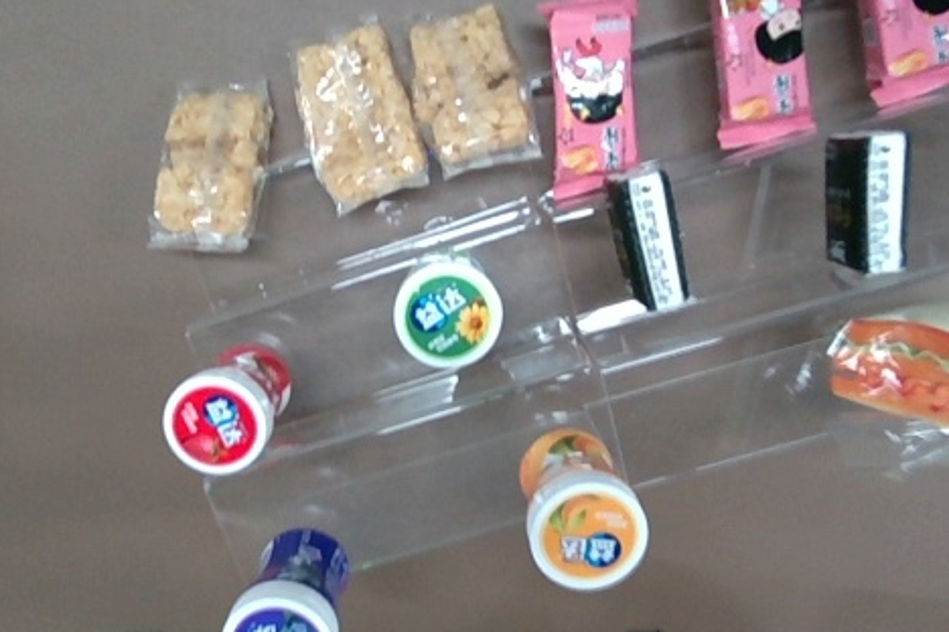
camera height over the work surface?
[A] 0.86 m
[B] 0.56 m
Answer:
B
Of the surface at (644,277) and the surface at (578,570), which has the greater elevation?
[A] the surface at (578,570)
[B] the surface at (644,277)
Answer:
A
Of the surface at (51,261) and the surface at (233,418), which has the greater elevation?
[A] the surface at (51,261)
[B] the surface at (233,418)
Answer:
B
